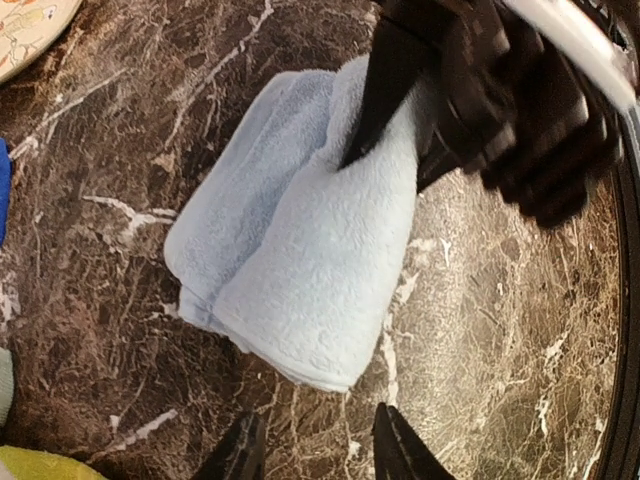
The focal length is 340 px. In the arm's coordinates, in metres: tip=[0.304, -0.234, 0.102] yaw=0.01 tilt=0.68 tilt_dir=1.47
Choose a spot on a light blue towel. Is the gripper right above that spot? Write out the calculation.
Light blue towel: at (285, 247)
Spot straight below the gripper: (304, 382)
Error right in the image ≈ -0.010 m
Error up in the image ≈ 0.061 m
Image right, in the arm's axes = (cos(yaw), sin(yaw)) = (cos(0.01), sin(0.01)) = (1.000, 0.010)
Image up, in the arm's axes = (-sin(yaw), cos(yaw)) = (-0.010, 1.000)
Move = error right * image right + error up * image up = -0.010 * (1.000, 0.010) + 0.061 * (-0.010, 1.000) = (-0.011, 0.061) m
New position = tip + move = (0.304, -0.234) + (-0.011, 0.061) = (0.293, -0.173) m
Distance to move = sqrt((-0.011)^2 + 0.061^2) = 0.062 m
Lined up (within 0.02 m)? 0.062 >= 0.02, so no
